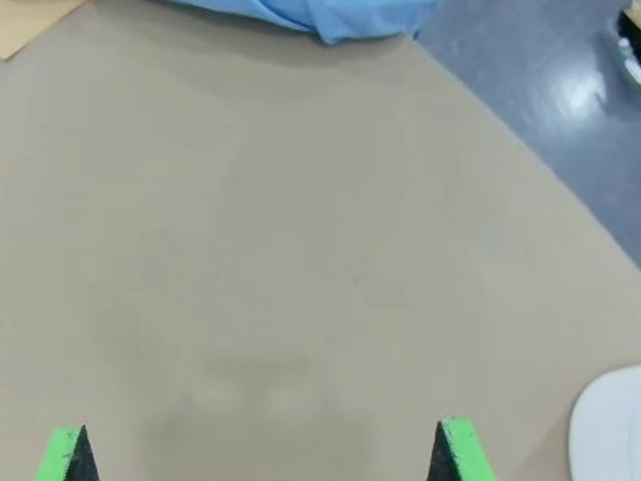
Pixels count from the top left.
Question: Find out if the table at pixel x=241, y=287 is farther than 10 inches from the camera
Answer: Yes.

Question: I need to know: is the spot at x=247, y=5 nearer the camera than the spot at x=104, y=432 is?
Answer: No.

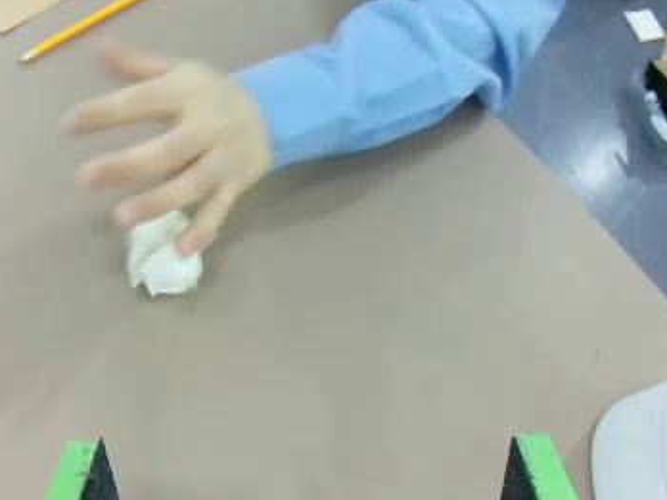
Question: Find out if the spot at x=413, y=140 is farther than 40 inches from the camera
Answer: No.

Question: I need to know: is the spot at x=160, y=347 nearer the camera than the spot at x=526, y=115 is?
Answer: Yes.

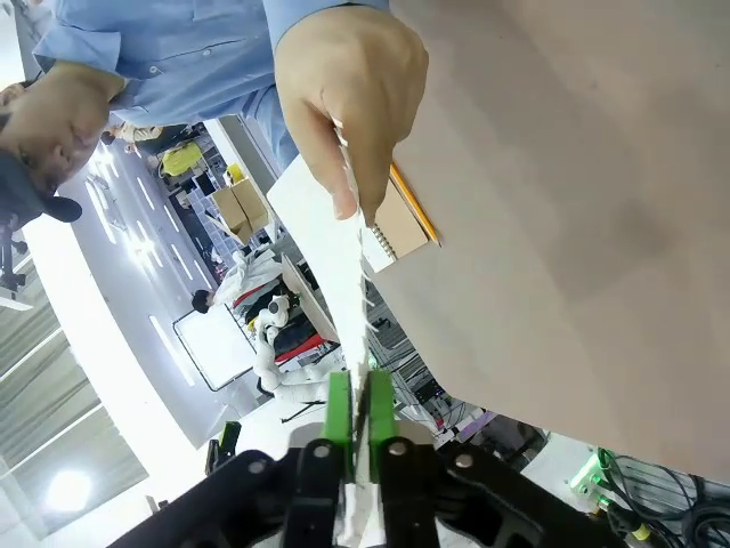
Question: Find out if the spot at x=50, y=411 is farther than 200 inches from the camera
Answer: No.

Question: I need to know: is the spot at x=432, y=254 nearer the camera than the spot at x=251, y=458 is?
Answer: No.

